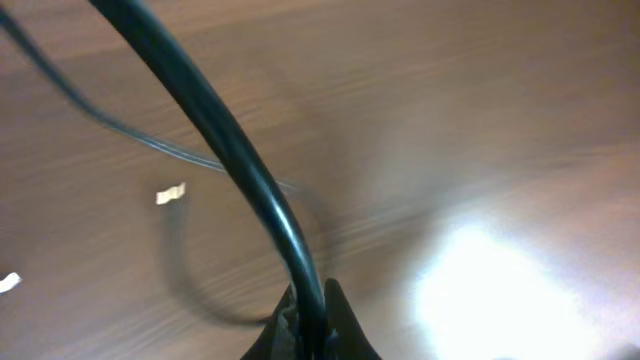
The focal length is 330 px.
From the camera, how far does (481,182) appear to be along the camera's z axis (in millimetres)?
393

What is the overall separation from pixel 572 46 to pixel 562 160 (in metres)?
0.147

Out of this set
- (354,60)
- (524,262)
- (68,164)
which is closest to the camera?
(68,164)

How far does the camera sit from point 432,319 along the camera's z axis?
387 millimetres

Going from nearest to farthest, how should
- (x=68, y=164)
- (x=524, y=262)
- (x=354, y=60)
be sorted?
(x=68, y=164), (x=354, y=60), (x=524, y=262)

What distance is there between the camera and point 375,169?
14.16 inches

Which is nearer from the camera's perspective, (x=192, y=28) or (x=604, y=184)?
(x=192, y=28)

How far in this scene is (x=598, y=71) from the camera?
1.400 feet

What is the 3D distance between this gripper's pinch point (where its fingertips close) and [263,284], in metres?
0.260

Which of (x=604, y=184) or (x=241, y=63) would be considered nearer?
(x=241, y=63)

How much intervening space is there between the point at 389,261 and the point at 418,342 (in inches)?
4.28

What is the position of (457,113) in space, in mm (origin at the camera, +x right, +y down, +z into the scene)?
(160, -79, 380)

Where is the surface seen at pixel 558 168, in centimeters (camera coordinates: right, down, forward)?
(31.0, -1.6, 41.9)

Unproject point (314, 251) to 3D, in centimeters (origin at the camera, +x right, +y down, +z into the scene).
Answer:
(-0.7, 7.6, 34.8)

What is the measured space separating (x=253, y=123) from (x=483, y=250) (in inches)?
12.32

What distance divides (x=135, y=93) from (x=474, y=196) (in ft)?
1.257

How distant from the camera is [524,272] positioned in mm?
415

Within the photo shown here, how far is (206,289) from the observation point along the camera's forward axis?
0.324 meters

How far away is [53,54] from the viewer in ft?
0.930

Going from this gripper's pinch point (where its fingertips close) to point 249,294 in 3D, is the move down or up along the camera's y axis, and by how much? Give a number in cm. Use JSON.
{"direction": "down", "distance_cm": 8.4}

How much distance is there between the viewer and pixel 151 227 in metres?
0.310

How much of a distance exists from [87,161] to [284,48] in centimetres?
21.5

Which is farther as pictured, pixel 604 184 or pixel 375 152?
pixel 604 184

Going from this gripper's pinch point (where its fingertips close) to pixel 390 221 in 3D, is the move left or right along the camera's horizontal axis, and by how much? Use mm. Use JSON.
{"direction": "right", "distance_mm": 80}

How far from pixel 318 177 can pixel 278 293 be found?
0.129m

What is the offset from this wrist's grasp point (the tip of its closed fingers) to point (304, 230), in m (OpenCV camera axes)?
(-0.016, 0.019, 0.249)

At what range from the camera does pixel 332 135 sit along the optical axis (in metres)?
0.347
